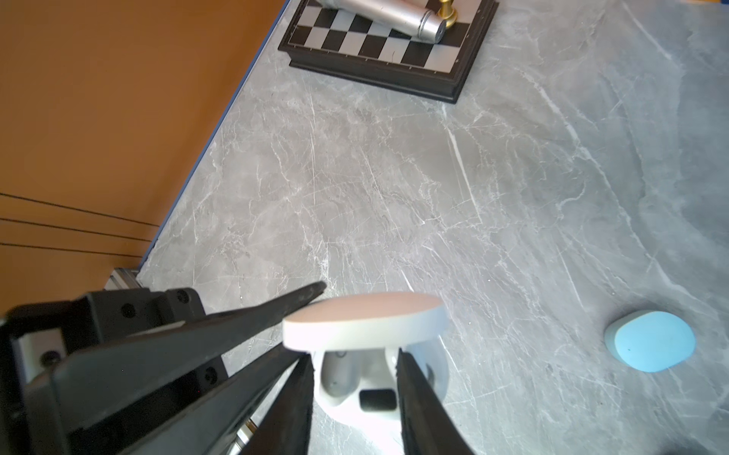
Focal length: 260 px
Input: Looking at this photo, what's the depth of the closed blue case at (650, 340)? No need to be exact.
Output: Approximately 0.23 m
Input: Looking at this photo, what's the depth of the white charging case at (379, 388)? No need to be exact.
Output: Approximately 0.10 m
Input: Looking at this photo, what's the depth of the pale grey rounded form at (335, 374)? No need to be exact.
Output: Approximately 0.10 m
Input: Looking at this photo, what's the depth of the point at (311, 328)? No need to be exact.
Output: Approximately 0.08 m
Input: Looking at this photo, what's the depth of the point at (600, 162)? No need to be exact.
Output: Approximately 0.29 m
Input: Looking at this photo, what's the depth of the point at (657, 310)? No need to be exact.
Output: Approximately 0.25 m
